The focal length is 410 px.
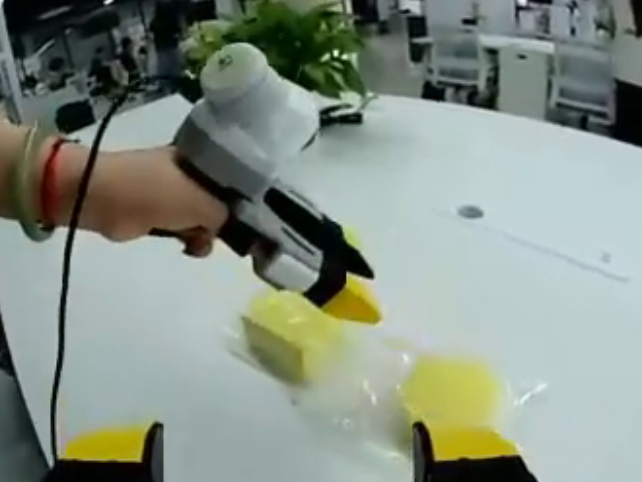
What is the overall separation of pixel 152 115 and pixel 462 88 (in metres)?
2.582

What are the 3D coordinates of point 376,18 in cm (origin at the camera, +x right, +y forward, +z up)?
(81.9, 508.2, 308.6)

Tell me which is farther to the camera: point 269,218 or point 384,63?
point 384,63

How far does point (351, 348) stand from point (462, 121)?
79.5 centimetres

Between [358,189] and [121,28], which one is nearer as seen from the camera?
[358,189]

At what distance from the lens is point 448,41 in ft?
10.252

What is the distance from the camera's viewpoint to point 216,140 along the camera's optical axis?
213 mm

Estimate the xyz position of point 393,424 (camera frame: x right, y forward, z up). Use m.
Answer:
(0.061, 0.303, -0.147)

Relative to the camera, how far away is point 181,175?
228 millimetres

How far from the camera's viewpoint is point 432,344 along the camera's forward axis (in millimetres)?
373

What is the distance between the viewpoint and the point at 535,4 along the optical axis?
4.298 meters

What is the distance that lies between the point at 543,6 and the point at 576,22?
0.496 meters

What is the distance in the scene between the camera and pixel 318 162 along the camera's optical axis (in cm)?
81.0

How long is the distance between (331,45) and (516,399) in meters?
0.695

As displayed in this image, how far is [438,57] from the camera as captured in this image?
3.230 m

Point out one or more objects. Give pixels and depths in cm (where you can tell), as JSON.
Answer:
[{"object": "potted plant", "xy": [285, 39], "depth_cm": 71.8}, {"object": "black cable", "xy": [63, 298]}, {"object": "crinkled clear plastic bag", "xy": [372, 370]}, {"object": "squarish block", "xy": [290, 335], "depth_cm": 34.8}]

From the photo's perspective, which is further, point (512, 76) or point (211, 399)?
point (512, 76)

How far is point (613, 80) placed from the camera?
2.070 m
